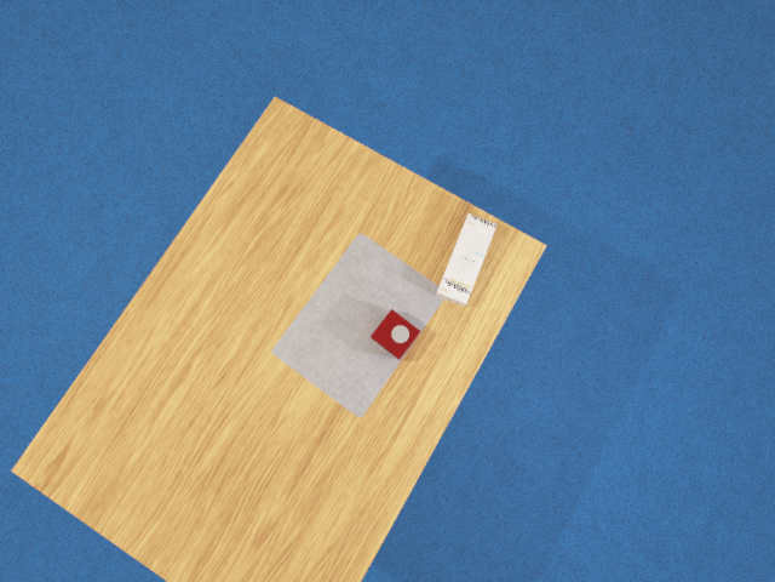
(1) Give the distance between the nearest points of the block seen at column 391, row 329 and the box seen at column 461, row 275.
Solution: 105 mm.
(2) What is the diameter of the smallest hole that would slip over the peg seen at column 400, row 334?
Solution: 44 mm.
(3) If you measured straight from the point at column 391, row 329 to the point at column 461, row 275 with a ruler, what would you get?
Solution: 228 mm.
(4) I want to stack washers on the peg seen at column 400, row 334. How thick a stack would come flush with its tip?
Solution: 7 mm.
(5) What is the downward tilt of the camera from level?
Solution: 79°.
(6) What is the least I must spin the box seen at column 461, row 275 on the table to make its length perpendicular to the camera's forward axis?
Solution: 68°.
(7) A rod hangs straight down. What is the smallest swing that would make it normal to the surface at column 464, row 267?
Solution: 0°.
